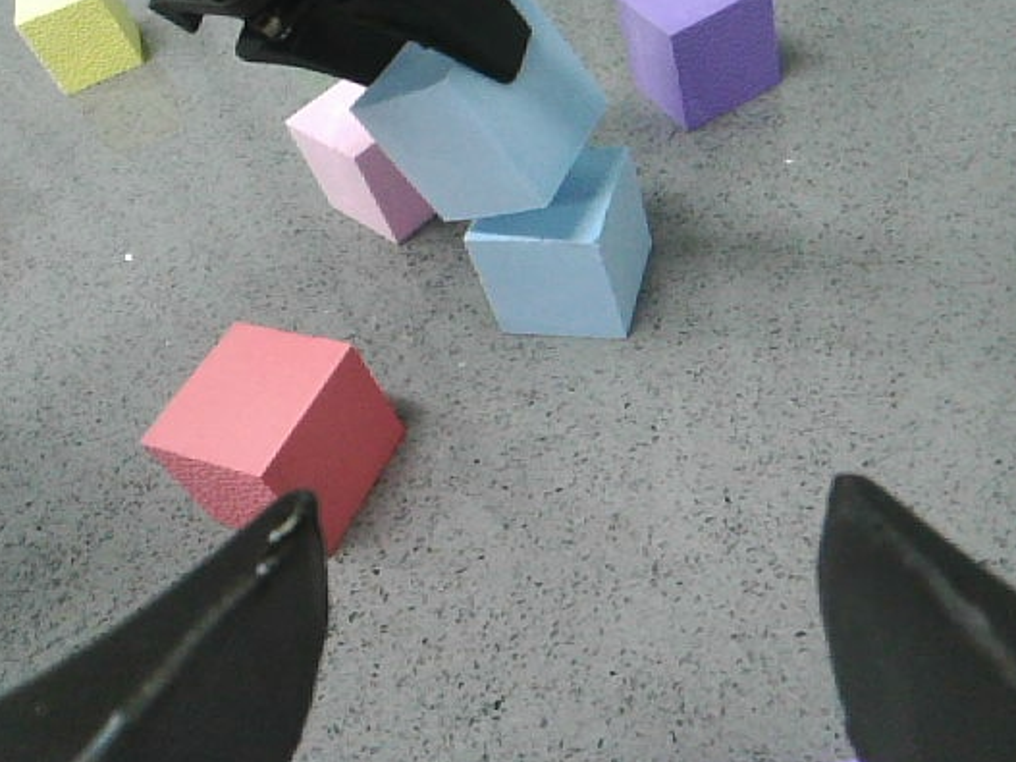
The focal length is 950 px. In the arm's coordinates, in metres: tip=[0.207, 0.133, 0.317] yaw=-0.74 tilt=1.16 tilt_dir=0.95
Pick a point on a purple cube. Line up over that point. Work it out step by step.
Purple cube: pixel (696, 35)
Going straight down, the gripper lands: below the picture
Error right in the picture ≈ 0.021 m
Error up in the picture ≈ 0.363 m
Picture right, in the arm's axes = (cos(yaw), sin(yaw)) = (cos(-0.74), sin(-0.74)) = (0.738, -0.674)
Picture up, in the arm's axes = (-sin(yaw), cos(yaw)) = (0.674, 0.738)
Move = error right × picture right + error up × picture up = 0.021 × (0.738, -0.674) + 0.363 × (0.674, 0.738) = (0.260, 0.254) m
Target = tip + move = (0.207, 0.133) + (0.260, 0.254) = (0.467, 0.387) m
Distance to move = √(0.260² + 0.254²) = 0.363 m
Lined up to begin with (within 0.02 m)? 0.363 ≥ 0.02, so no
